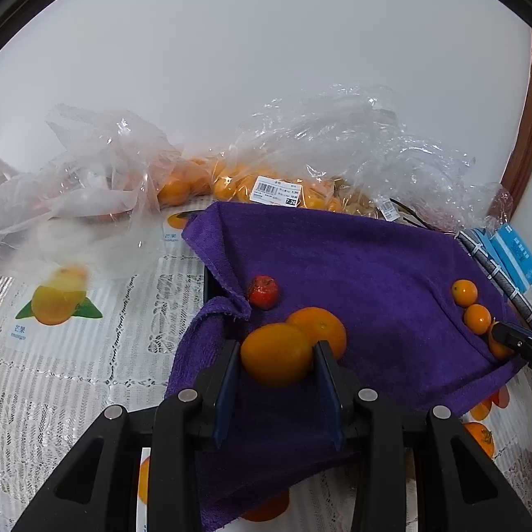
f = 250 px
Prompt: Confirm or deny: the small red fruit is wider than 1 cm.
Response: Yes.

Prompt: Compare the depth of the small red fruit and the purple towel. Which is farther?
Response: purple towel

